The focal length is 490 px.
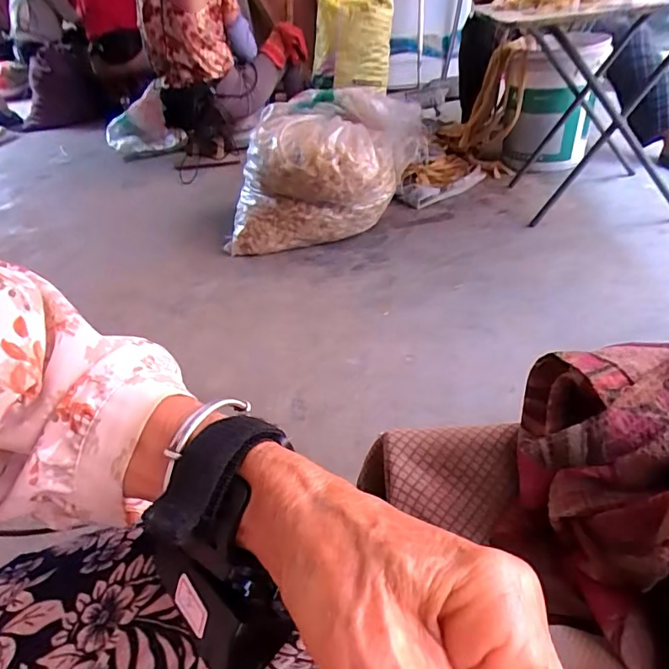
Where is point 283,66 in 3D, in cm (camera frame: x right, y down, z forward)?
(-23.6, -124.2, 228.6)

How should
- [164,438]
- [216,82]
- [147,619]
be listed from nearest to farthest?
1. [164,438]
2. [147,619]
3. [216,82]

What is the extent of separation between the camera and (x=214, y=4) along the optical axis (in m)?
1.92

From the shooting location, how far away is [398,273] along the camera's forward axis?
123.1cm

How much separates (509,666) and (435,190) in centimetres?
155.3

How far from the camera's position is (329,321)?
43.65 inches

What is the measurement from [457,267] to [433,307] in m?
0.18

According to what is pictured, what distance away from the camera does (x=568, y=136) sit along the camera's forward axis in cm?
148.3

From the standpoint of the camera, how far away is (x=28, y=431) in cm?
22.3

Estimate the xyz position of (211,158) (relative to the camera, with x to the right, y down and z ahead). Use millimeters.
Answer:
(-563, -807, 2268)

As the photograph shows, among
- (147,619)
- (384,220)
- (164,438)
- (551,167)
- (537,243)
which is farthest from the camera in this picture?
(551,167)

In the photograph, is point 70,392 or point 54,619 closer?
point 70,392

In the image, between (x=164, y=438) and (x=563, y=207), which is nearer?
(x=164, y=438)

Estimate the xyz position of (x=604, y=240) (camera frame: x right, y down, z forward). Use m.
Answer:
(0.683, -0.238, 1.249)

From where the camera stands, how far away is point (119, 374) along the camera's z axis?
232mm

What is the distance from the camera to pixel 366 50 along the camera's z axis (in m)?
2.34

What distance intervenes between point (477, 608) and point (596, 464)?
0.408ft

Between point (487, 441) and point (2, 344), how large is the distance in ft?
0.83

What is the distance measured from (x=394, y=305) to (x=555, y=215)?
0.56 metres

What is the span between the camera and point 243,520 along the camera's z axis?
0.18m

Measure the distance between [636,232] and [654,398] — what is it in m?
1.24

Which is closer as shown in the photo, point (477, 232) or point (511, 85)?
point (477, 232)

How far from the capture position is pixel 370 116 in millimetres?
1447
